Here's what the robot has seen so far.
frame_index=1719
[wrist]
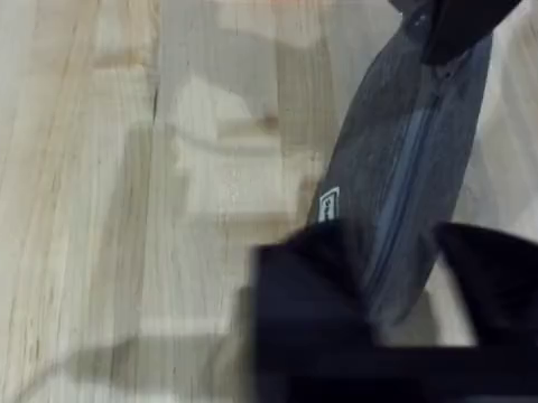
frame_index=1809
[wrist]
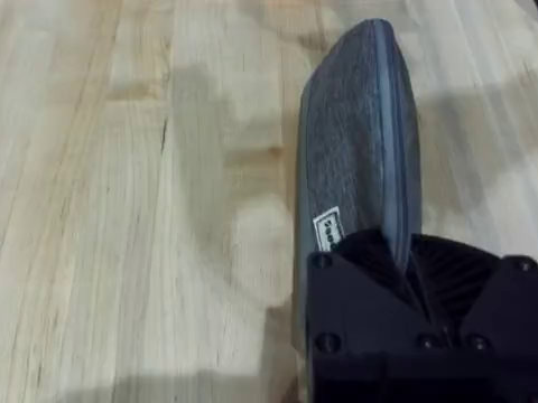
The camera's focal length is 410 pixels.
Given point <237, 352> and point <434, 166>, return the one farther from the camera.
Point <434, 166>.

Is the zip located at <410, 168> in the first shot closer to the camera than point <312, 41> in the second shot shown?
Yes.

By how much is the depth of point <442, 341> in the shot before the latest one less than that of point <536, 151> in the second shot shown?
7.9 cm.

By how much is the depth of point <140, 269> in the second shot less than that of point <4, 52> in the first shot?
4.6 cm.

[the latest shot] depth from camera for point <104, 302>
~26.1 cm.

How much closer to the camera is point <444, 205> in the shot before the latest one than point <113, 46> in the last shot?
15.0 cm.

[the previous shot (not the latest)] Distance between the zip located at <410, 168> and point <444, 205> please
~3.2 cm.

